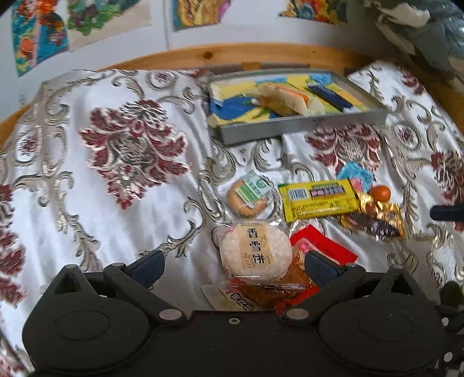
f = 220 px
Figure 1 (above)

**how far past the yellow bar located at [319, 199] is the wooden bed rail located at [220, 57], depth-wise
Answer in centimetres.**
17.5 centimeters.

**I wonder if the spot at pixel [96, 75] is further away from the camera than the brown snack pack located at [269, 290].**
Yes.

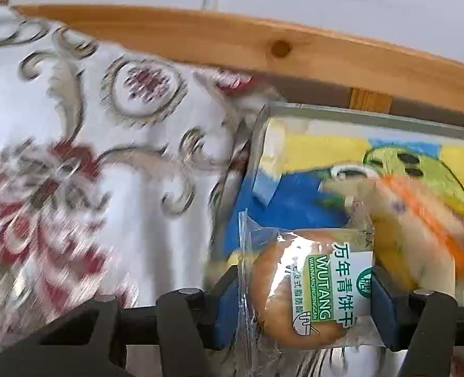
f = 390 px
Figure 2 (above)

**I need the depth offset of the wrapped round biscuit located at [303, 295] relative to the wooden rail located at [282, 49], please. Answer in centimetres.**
-24.2 centimeters.

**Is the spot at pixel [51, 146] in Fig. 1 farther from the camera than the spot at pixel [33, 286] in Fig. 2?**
Yes.

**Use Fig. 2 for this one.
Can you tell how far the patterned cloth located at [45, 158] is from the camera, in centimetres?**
21.8 centimeters.

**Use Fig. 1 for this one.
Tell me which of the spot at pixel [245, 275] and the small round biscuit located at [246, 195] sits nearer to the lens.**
The spot at pixel [245, 275].

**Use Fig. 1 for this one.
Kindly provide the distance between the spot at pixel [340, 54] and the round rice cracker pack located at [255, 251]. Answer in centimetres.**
59.3 centimeters.

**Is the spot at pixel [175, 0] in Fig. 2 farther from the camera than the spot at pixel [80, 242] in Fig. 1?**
Yes.

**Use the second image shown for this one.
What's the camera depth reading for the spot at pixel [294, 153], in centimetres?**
37.5 centimeters.

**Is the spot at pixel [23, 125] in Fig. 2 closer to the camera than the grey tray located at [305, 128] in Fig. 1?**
Yes.

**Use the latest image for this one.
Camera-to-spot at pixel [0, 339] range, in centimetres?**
15.9 centimeters.

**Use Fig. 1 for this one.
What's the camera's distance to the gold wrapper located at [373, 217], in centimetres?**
24.7 centimeters.

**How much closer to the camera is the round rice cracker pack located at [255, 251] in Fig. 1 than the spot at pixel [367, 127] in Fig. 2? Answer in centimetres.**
18.6 centimeters.

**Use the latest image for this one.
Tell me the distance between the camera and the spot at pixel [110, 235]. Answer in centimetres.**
21.3 centimeters.

